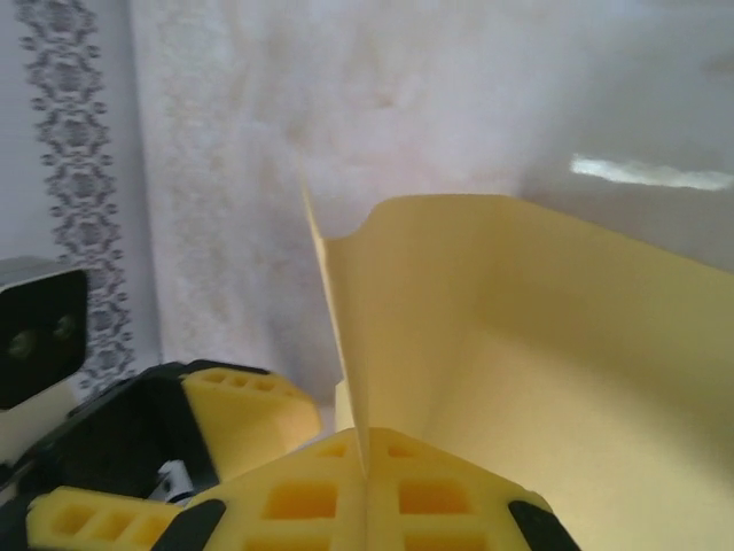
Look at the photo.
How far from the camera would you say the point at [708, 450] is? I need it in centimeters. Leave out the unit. 8.3
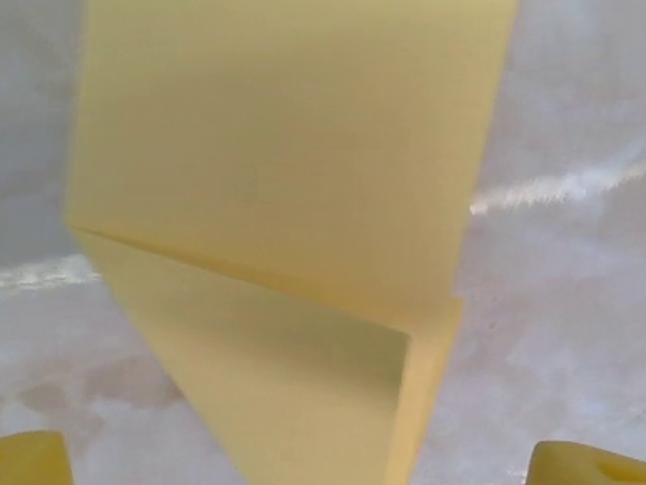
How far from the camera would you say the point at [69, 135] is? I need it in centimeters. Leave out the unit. 15.2
